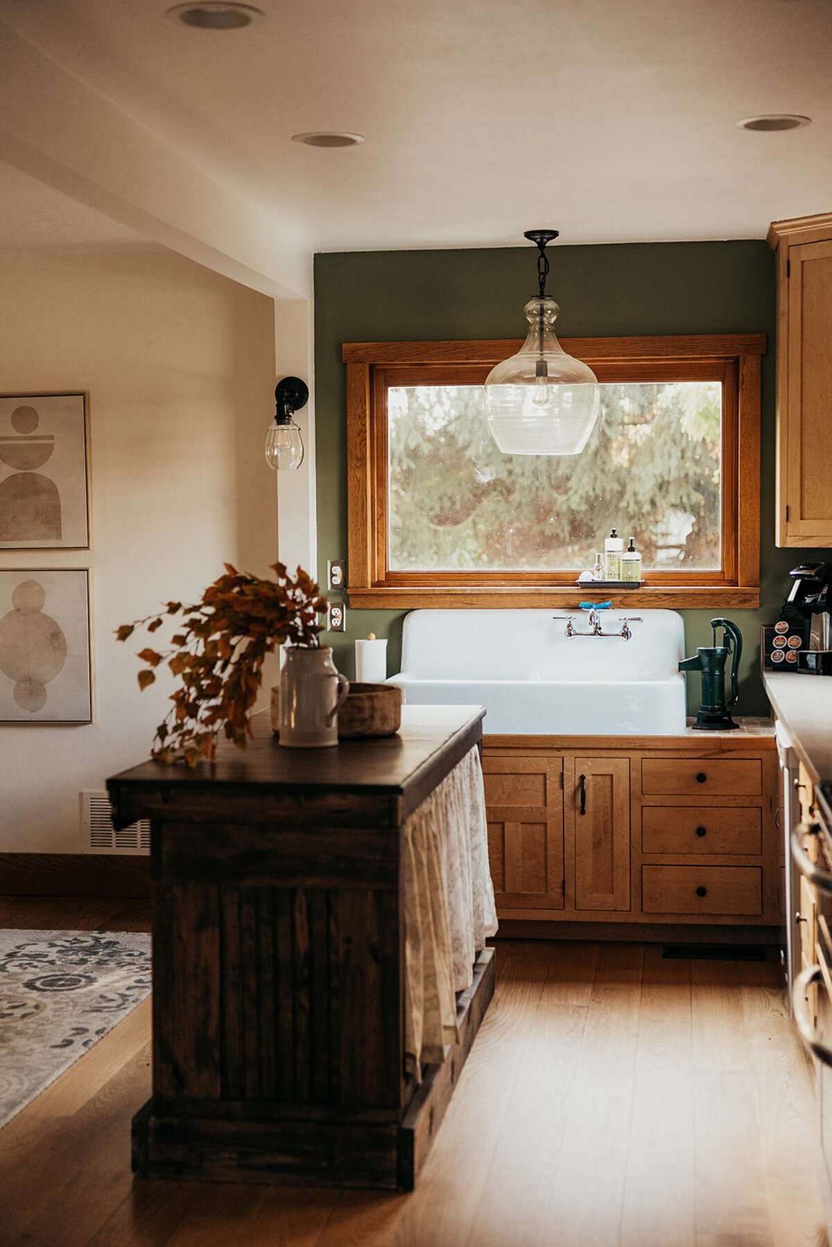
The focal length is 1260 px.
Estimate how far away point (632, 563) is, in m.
4.61
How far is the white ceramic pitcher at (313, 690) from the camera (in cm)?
271.5
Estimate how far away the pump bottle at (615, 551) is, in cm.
463.3
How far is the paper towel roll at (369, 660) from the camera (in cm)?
469.1
